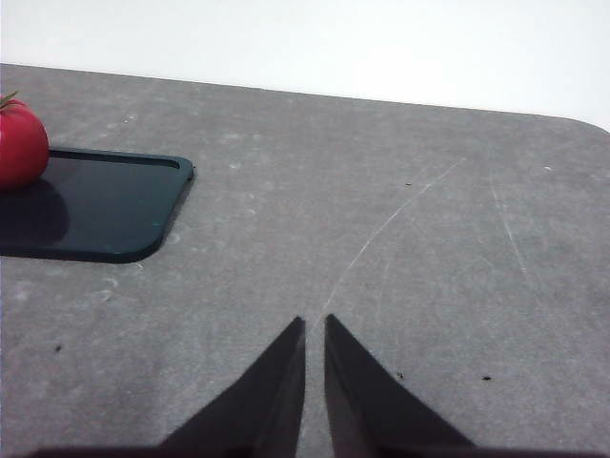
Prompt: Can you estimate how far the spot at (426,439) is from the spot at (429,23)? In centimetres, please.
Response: 68.3 centimetres

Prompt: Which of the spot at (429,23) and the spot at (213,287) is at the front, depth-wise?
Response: the spot at (213,287)

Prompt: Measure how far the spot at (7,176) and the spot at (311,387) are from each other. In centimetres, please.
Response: 28.8 centimetres

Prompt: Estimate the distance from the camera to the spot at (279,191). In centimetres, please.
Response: 41.6 centimetres

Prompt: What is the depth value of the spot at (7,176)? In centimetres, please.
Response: 33.7 centimetres

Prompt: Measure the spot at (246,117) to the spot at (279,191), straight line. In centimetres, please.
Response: 19.6 centimetres

